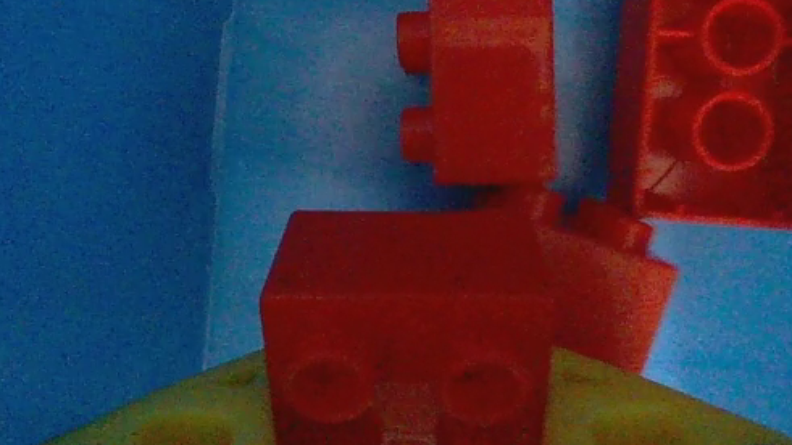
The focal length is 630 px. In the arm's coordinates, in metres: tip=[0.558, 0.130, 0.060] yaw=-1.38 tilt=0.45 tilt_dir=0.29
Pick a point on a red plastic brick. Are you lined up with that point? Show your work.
Red plastic brick: at (408, 382)
Where the gripper would land: (411, 381)
Error right in the image: about 0.001 m
Error up in the image: about 0.011 m
Image right, in the arm's axes = (cos(yaw), sin(yaw)) = (cos(-1.38), sin(-1.38)) = (0.190, -0.982)
Image up, in the arm's axes = (-sin(yaw), cos(yaw)) = (0.982, 0.190)
Move = error right * image right + error up * image up = 0.001 * (0.190, -0.982) + 0.011 * (0.982, 0.190) = (0.011, 0.001) m
Target = tip + move = (0.558, 0.130) + (0.011, 0.001) = (0.569, 0.131) m
Length of the move = sqrt(0.011^2 + 0.001^2) = 0.011 m
Lined up (within 0.02 m)? 0.011 < 0.02, so yes
